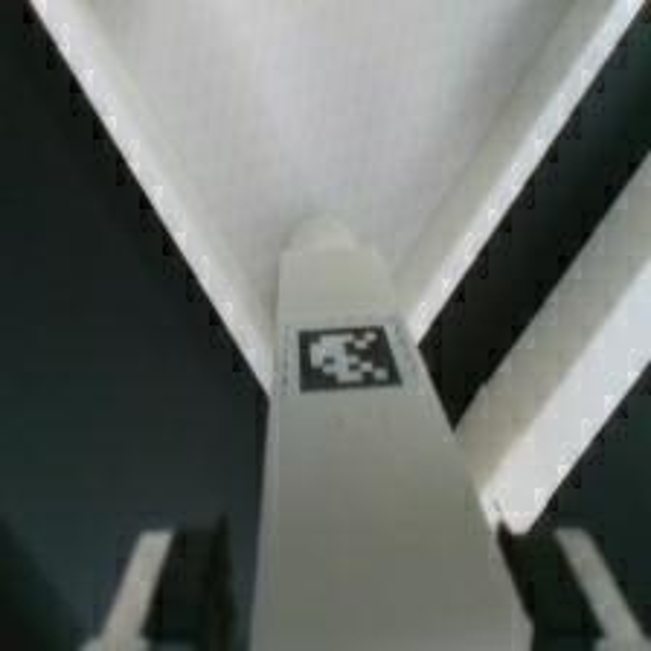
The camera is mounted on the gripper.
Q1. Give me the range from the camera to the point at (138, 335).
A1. Roughly 7.1 inches from the viewpoint.

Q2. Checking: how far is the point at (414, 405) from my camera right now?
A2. I'd estimate 3.4 inches.

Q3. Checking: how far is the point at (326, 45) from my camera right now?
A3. Close to 6.6 inches.

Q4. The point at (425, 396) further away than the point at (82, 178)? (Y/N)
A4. N

